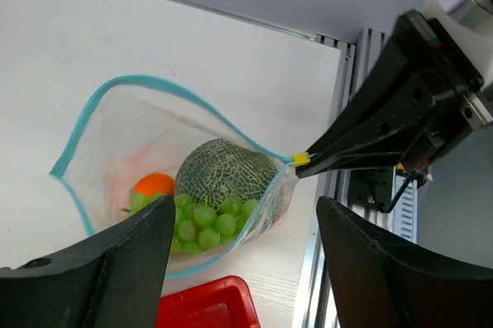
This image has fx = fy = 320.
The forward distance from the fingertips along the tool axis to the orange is 17.0 centimetres.
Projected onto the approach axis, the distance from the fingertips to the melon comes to 12.0 centimetres.
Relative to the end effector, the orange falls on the left.
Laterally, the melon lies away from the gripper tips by 3.0 centimetres left.
